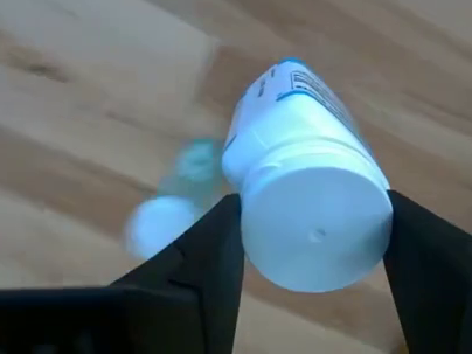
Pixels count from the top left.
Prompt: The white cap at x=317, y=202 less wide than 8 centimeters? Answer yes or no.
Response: yes

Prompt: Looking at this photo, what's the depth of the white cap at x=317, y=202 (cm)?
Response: 8.9

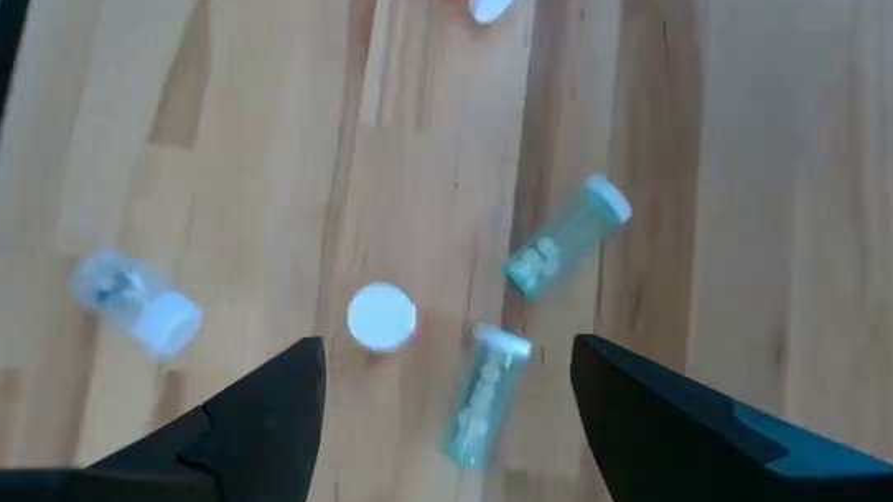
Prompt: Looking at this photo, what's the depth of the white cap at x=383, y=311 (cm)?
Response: 21.7

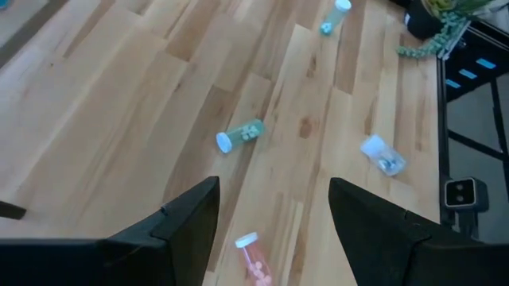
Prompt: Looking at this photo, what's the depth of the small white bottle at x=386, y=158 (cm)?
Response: 39.3

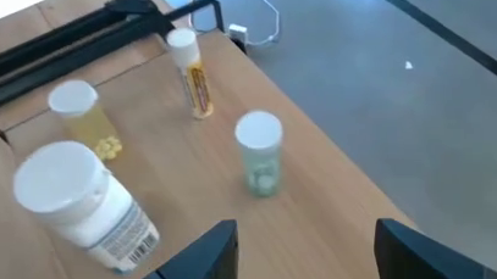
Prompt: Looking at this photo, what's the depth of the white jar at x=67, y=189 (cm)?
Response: 18.1

